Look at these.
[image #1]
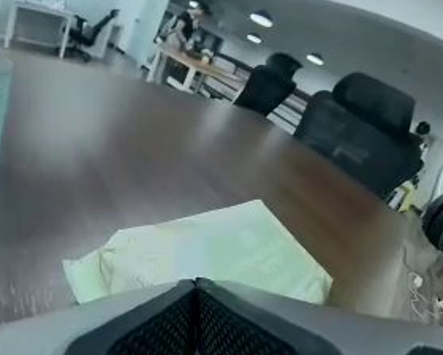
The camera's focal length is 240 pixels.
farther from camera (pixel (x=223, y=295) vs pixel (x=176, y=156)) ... pixel (x=176, y=156)
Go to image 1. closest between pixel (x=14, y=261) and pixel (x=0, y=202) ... pixel (x=14, y=261)
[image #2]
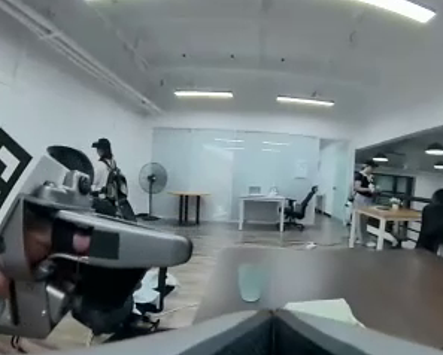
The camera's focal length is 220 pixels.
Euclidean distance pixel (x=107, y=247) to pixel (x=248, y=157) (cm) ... 551.8
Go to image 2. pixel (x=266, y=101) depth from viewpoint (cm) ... 553.1
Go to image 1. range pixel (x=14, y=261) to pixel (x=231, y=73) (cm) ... 365.9
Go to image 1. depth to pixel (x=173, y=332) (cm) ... 8.7
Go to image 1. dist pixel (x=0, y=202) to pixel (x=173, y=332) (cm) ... 17.3
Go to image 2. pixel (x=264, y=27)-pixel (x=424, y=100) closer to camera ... pixel (x=424, y=100)
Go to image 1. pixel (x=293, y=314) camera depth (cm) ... 7.8
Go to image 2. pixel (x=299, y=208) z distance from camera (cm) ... 482.7
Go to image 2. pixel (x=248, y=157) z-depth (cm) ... 560.1
